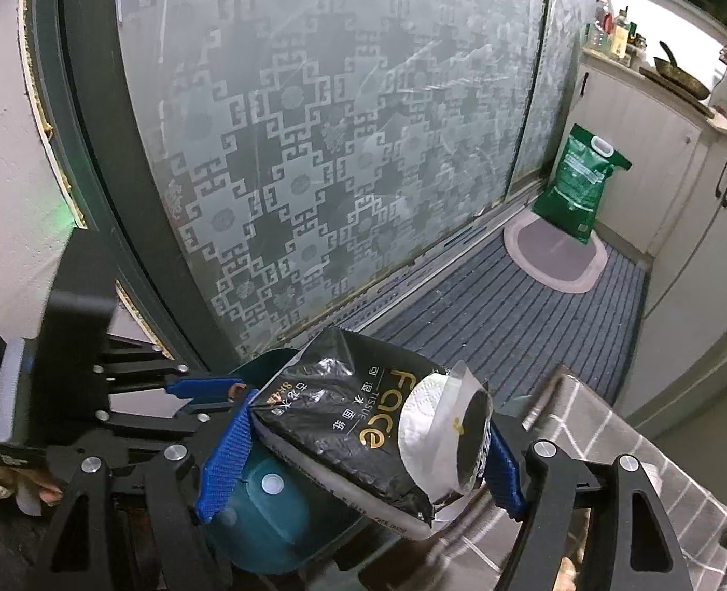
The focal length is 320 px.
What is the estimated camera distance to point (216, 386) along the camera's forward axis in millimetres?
199

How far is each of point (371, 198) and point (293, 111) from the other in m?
0.21

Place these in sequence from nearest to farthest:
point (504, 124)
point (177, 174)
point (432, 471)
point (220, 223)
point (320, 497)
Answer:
point (432, 471)
point (177, 174)
point (220, 223)
point (320, 497)
point (504, 124)

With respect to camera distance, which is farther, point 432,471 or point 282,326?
point 282,326

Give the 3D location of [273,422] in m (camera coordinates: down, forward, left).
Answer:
(0.042, 0.097, 0.030)

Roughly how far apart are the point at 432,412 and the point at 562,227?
1.26 meters

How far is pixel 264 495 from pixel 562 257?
1.12 meters

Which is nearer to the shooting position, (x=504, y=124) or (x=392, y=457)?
(x=392, y=457)

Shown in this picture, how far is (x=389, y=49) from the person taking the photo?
12.89 inches

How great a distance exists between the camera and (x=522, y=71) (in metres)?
0.56

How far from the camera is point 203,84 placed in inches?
8.73

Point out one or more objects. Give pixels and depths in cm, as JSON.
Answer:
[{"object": "black tissue pack", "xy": [360, 418], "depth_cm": 9.8}]

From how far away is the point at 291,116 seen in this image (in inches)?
12.28

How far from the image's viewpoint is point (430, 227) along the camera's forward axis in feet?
2.29

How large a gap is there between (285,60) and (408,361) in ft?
1.06

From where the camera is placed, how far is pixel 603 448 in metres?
0.14

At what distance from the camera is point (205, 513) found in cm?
6.0

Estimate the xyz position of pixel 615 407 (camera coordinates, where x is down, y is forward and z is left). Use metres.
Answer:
(0.271, 0.567, -0.626)
